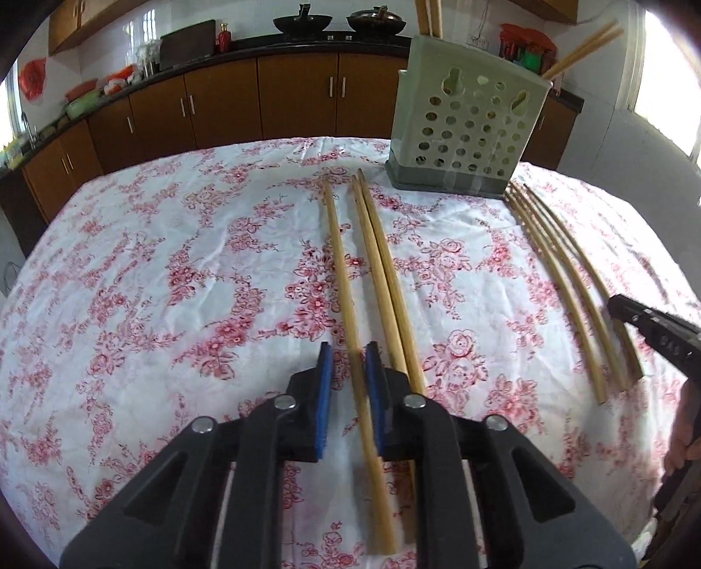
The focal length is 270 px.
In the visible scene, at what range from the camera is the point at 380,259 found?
16.9cm

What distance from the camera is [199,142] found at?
112.6cm

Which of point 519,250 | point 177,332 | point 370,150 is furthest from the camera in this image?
point 370,150

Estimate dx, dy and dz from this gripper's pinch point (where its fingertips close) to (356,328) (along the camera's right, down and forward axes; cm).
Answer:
(0.4, -1.2, 0.9)

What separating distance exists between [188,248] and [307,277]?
9.7cm

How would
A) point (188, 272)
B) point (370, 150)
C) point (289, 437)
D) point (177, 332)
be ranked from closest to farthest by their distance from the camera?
point (289, 437), point (177, 332), point (188, 272), point (370, 150)

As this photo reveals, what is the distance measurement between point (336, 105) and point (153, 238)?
1.243 m

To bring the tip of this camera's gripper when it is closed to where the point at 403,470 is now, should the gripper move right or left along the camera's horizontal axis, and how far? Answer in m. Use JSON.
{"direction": "right", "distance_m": 0.024}

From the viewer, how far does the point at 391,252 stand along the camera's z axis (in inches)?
7.07

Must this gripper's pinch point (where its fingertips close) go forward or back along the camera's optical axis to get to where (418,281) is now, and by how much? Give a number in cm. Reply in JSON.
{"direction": "forward", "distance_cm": 3.3}

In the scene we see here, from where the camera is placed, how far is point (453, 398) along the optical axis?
0.389 feet

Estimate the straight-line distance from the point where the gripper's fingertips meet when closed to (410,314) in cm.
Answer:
4.4

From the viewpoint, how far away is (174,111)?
94.7 cm

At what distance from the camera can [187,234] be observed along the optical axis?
18.3cm

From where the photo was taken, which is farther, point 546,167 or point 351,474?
point 546,167

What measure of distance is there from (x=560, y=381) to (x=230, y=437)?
6.92 inches

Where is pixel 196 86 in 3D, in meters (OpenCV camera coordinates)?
(-0.737, -0.970, 0.876)

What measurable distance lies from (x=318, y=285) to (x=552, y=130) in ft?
6.255

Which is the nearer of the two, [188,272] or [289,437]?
[289,437]

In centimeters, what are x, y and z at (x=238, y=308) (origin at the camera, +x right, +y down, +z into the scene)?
(-6.3, 1.3, 14.4)

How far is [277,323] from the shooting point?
14.1cm

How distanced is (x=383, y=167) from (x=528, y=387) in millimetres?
239

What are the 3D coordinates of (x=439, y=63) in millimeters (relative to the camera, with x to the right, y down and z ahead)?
(66, -162, 137)

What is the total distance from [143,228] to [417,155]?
253 mm

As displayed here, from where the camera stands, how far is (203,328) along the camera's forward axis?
13.4 centimetres

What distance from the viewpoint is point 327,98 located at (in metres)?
1.058

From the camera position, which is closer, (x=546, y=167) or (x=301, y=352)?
(x=301, y=352)
